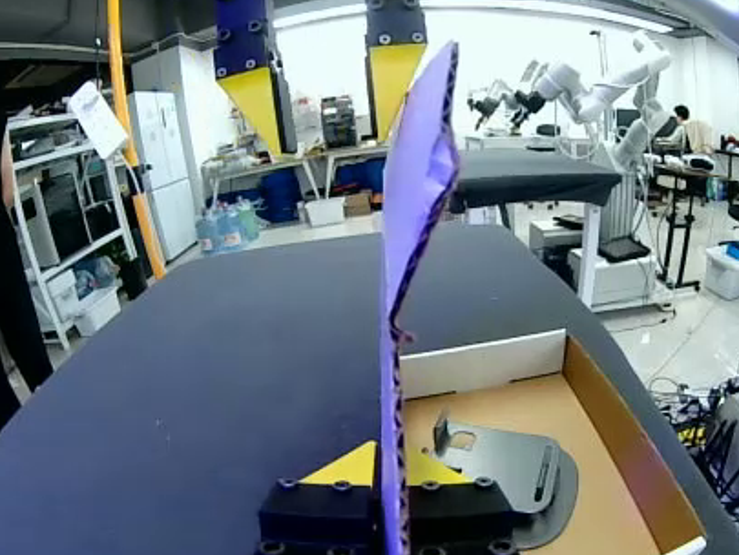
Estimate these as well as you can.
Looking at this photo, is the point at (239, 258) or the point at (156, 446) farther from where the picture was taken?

point at (239, 258)

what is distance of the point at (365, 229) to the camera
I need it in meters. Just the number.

3.64

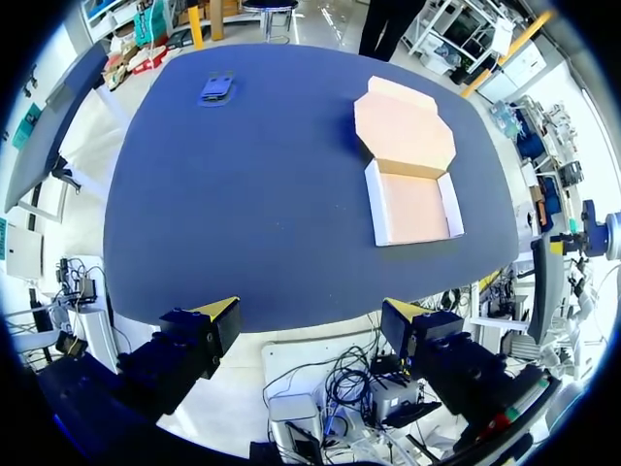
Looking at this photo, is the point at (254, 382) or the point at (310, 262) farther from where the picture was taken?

point at (254, 382)

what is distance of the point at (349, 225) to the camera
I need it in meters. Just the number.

0.33

